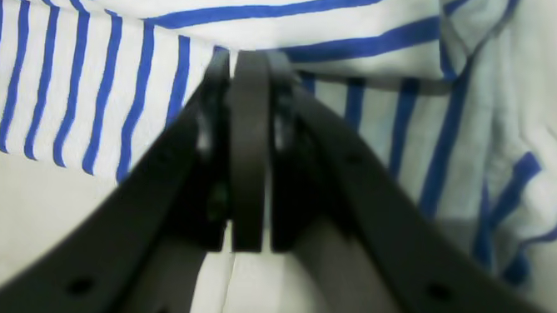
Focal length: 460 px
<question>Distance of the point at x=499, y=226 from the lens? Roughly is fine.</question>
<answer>Estimated at 15 cm.</answer>
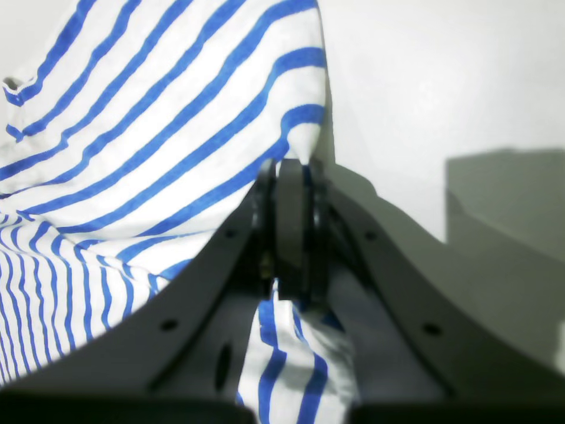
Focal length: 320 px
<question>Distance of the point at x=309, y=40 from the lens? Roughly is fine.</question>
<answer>Estimated at 13 cm.</answer>
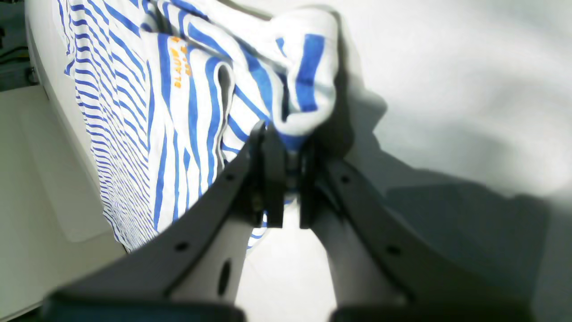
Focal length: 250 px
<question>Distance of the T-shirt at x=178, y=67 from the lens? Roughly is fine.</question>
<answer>Estimated at 15 cm.</answer>
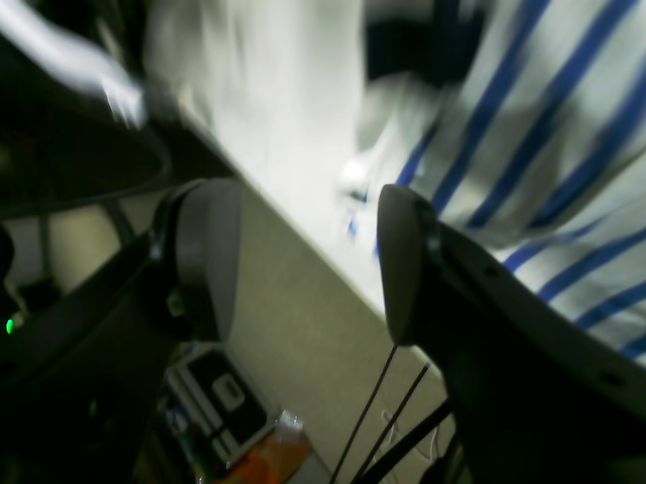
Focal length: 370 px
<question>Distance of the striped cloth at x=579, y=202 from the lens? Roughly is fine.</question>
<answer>Estimated at 19 cm.</answer>
